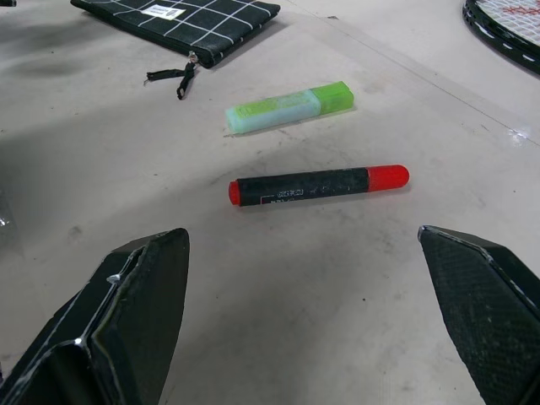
- Would the small white label at [167, 13] lead if the small white label at [167, 13] and the red marker at [314, 185] got reeled in toward the camera together?
(1) no
(2) yes
- (1)
- To pass between the red marker at [314, 185] and the small white label at [167, 13] without going around either, which side of the small white label at [167, 13] should the fingers skim past, left or right?
(1) left
(2) right
- (2)
- Is it untrue that the red marker at [314, 185] is not right of the small white label at [167, 13]?
(1) yes
(2) no
- (1)
